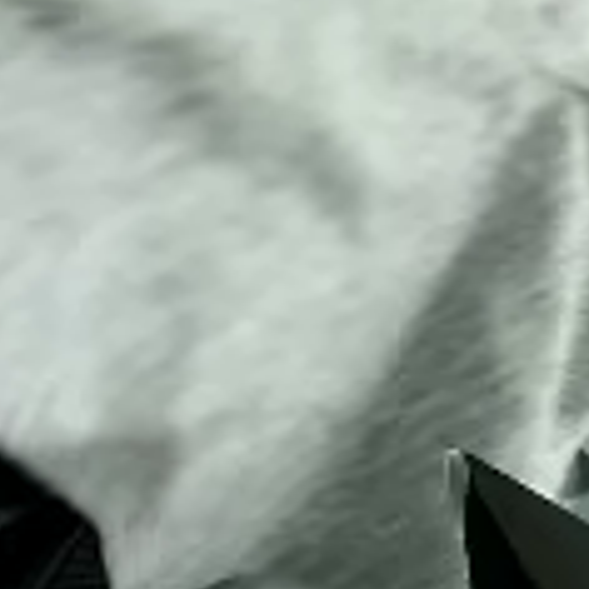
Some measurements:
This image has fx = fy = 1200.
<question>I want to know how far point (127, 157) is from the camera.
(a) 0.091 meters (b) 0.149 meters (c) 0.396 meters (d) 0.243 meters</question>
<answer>b</answer>
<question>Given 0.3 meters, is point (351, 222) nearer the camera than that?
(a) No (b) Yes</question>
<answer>b</answer>
